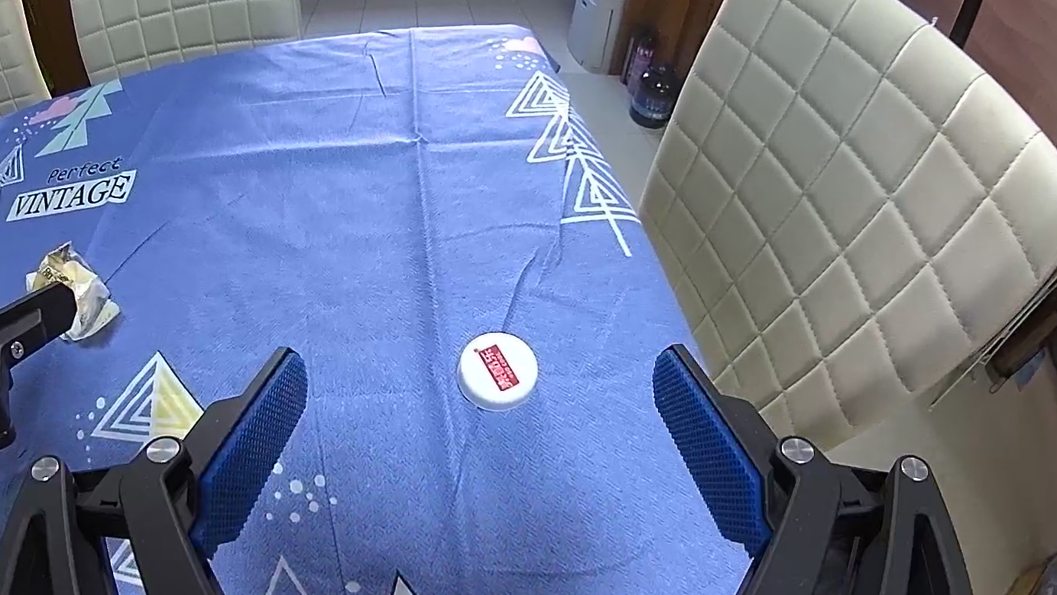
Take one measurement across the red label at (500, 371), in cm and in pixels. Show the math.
Real size ≈ 2.4 cm
Edge pixels: (486, 347), (511, 388)
Size in the image = √((511 - 486)² + (388 - 347)²) = 48 px
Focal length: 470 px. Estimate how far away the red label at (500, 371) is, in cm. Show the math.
Depth = focal length · real size / size in the image = 470 · 2.4 / 48 = 23.5 cm
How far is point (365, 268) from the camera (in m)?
0.28
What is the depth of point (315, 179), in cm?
32.3
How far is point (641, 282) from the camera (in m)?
0.28
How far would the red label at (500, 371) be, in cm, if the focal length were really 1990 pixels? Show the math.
Depth = focal length · real size / size in the image = 1990 · 2.4 / 48 = 99.5 cm
